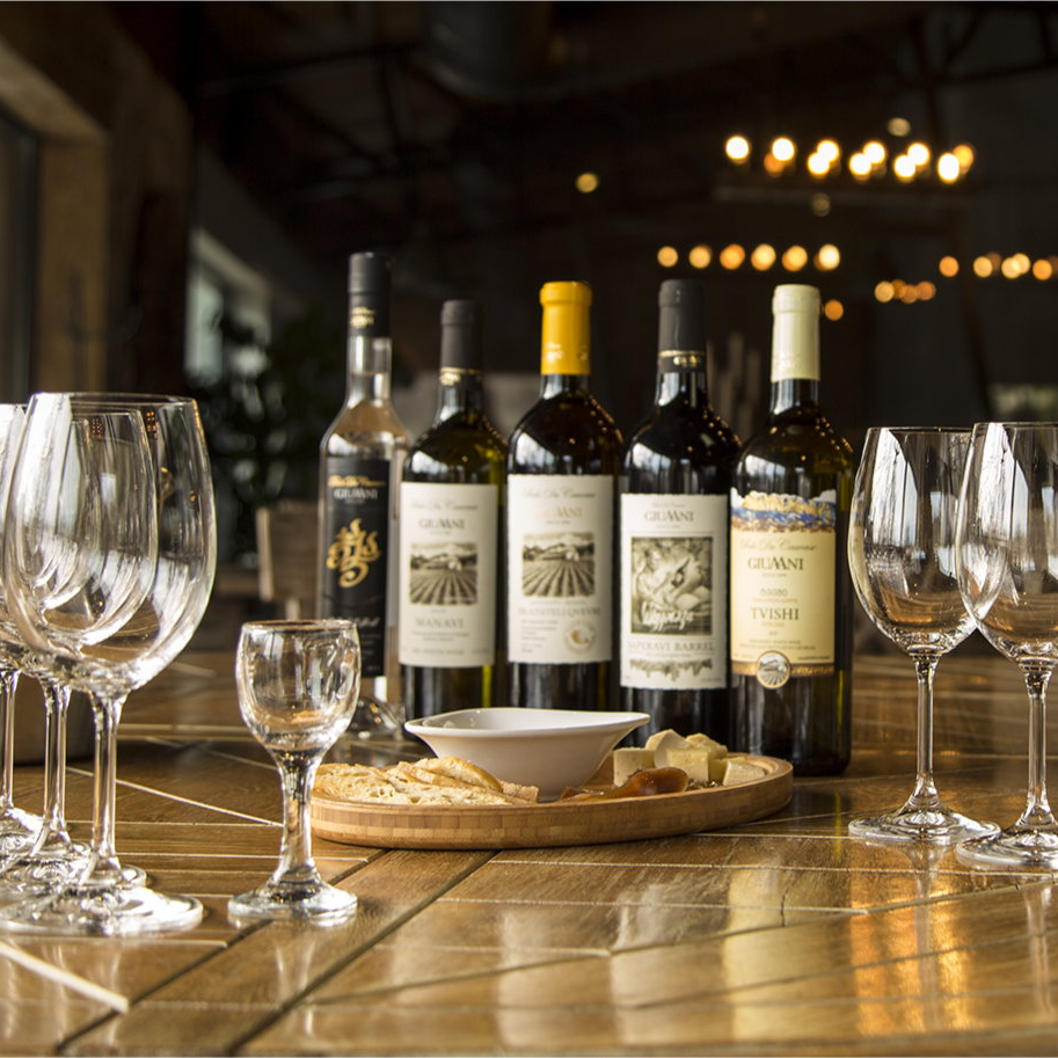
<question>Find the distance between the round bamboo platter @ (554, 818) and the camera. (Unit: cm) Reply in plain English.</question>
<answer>Depth: 104.1 cm.</answer>
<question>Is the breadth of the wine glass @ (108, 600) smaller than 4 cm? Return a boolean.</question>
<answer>false</answer>
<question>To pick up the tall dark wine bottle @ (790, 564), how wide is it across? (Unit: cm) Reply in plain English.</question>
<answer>Looks like 7.3 cm.</answer>
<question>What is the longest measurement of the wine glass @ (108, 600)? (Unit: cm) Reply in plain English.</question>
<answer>I'd say 25.2 cm.</answer>
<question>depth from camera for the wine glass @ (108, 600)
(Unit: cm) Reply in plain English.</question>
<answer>Roughly 93.0 cm from the viewpoint.</answer>
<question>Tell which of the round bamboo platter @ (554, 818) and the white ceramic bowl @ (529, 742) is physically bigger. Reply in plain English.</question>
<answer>The round bamboo platter comes out bigger.</answer>
